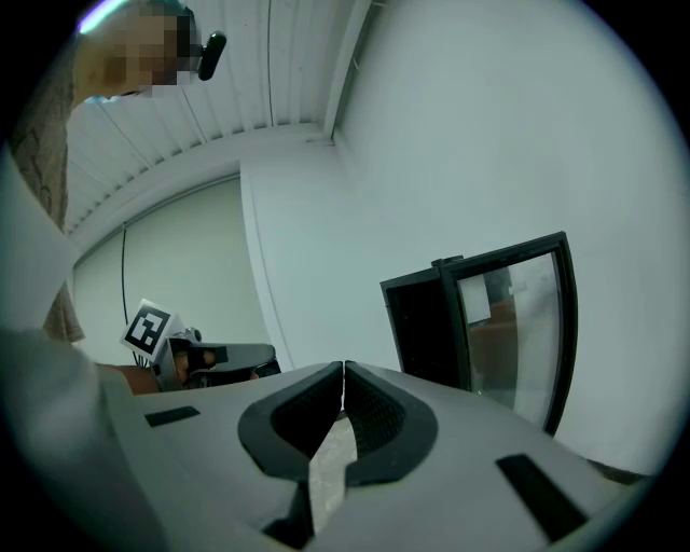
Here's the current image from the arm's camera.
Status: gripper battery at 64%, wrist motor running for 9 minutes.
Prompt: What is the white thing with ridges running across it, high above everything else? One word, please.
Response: Ceiling

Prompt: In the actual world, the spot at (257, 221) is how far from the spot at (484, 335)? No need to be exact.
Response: Roughly 1.61 m

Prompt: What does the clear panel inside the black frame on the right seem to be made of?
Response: Glass or clear plastic

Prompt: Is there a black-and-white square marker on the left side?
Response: Yes, there is.

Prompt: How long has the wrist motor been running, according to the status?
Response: 9 minutes

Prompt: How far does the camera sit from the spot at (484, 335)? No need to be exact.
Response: Roughly 0.33 m

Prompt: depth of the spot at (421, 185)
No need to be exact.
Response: Roughly 0.83 m

